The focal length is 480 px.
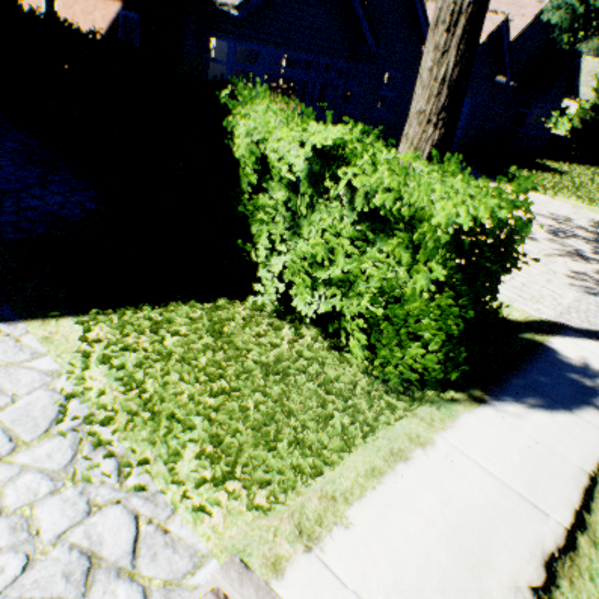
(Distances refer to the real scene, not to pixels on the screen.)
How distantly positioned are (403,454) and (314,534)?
1127 mm

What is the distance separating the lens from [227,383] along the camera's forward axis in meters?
4.66

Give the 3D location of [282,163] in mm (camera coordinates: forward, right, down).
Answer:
(5162, -153, -1454)

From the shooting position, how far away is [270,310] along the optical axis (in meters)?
5.95

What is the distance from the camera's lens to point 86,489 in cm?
347

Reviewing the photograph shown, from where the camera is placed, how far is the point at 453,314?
4126 mm

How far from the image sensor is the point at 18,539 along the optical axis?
311 cm

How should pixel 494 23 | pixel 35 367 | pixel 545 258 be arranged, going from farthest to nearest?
pixel 494 23, pixel 545 258, pixel 35 367

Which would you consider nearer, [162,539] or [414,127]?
[162,539]

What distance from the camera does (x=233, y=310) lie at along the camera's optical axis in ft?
18.5

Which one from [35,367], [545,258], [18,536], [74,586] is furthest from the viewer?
[545,258]

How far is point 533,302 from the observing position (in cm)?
768

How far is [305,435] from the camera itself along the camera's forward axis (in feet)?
13.6

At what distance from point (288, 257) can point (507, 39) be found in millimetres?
18527

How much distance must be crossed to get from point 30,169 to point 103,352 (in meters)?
5.55

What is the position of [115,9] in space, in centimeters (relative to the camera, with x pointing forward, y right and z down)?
(1341, -492, -788)

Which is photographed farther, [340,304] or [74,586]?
[340,304]

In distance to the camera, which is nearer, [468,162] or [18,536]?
[18,536]

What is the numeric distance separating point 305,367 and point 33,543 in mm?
2660

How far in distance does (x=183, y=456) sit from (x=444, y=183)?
3.06 metres

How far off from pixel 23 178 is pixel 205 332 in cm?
510

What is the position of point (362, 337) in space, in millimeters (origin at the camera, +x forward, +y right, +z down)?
(4779, 652, 373)

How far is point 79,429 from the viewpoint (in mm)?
3915
